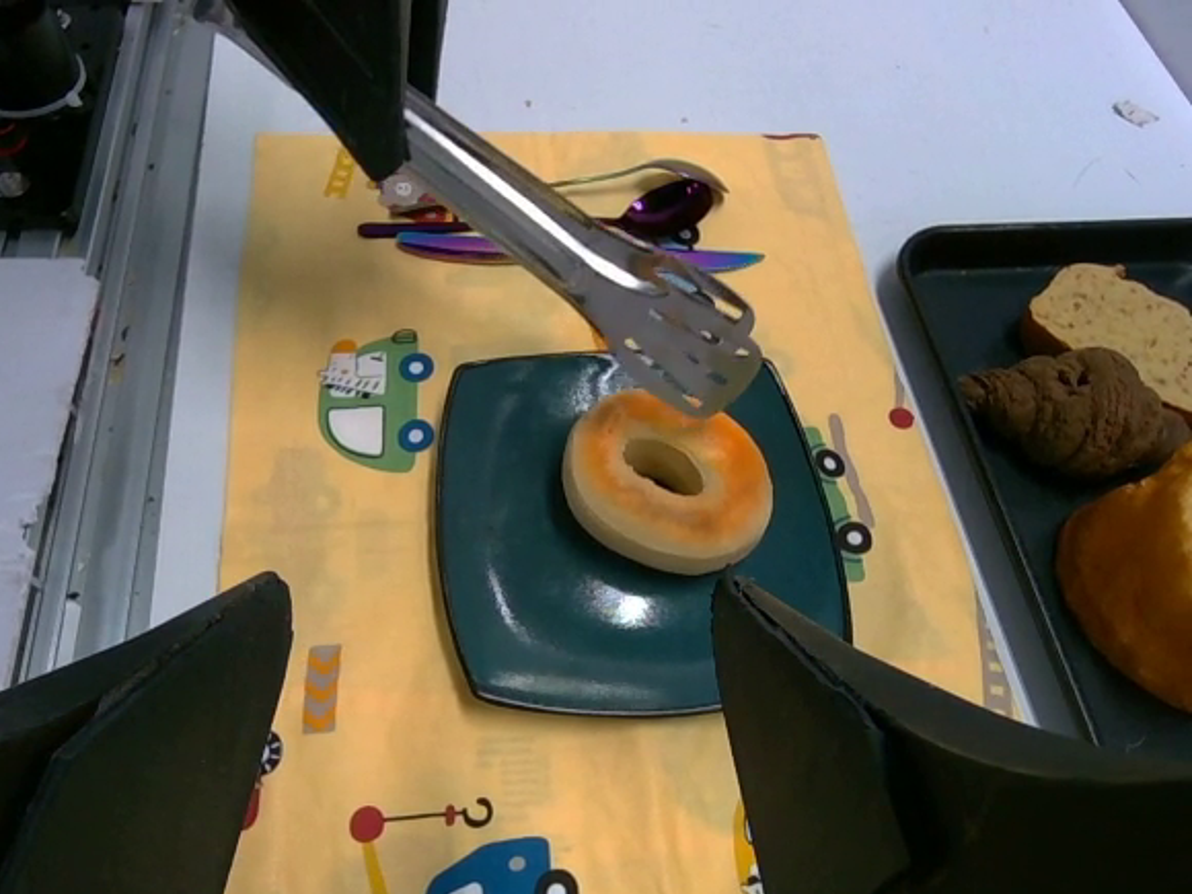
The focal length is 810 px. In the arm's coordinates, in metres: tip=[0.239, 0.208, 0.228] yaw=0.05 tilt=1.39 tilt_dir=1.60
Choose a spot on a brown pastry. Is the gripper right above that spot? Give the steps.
Brown pastry: at (1079, 416)
Going straight down, the gripper lands at: (469, 787)
Gap right in the picture ~ 0.294 m
Gap up in the picture ~ 0.175 m
Picture right, in the arm's axes = (cos(yaw), sin(yaw)) = (cos(0.05), sin(0.05)) = (0.999, 0.050)
Picture up, in the arm's axes = (-sin(yaw), cos(yaw)) = (-0.050, 0.999)
Move = gap right * picture right + gap up * picture up = 0.294 * (0.999, 0.050) + 0.175 * (-0.050, 0.999) = (0.285, 0.190) m
New position = tip + move = (0.239, 0.208) + (0.285, 0.190) = (0.524, 0.398) m
Distance to move = sqrt(0.285**2 + 0.190**2) = 0.343 m
Lined up (within 0.02 m)? 0.343 >= 0.02, so no
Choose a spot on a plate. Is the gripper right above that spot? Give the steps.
Plate: at (564, 627)
Going straight down, the gripper lands at: (469, 787)
Gap right in the picture ~ 0.038 m
Gap up in the picture ~ 0.065 m
Picture right, in the arm's axes = (cos(yaw), sin(yaw)) = (cos(0.05), sin(0.05)) = (0.999, 0.050)
Picture up, in the arm's axes = (-sin(yaw), cos(yaw)) = (-0.050, 0.999)
Move = gap right * picture right + gap up * picture up = 0.038 * (0.999, 0.050) + 0.065 * (-0.050, 0.999) = (0.035, 0.067) m
New position = tip + move = (0.239, 0.208) + (0.035, 0.067) = (0.274, 0.275) m
Distance to move = sqrt(0.035**2 + 0.067**2) = 0.076 m
Lined up (within 0.02 m)? 0.076 >= 0.02, so no
